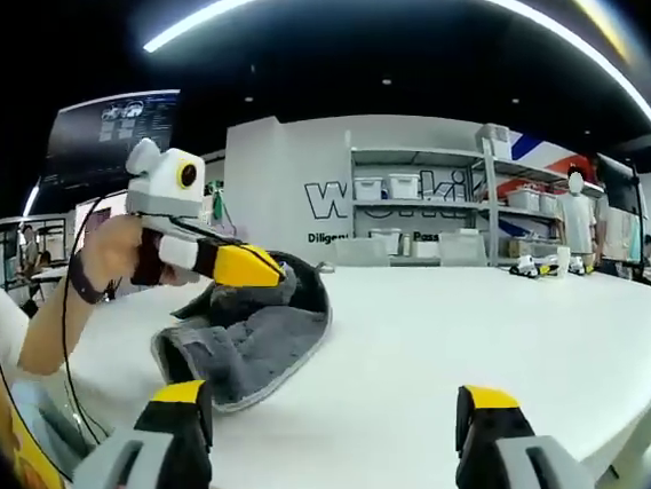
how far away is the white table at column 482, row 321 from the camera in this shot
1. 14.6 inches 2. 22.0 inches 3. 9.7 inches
1.

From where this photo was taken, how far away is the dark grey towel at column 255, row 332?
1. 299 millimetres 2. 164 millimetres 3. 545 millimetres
1.

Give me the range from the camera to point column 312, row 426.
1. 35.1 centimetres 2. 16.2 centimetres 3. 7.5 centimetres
2.

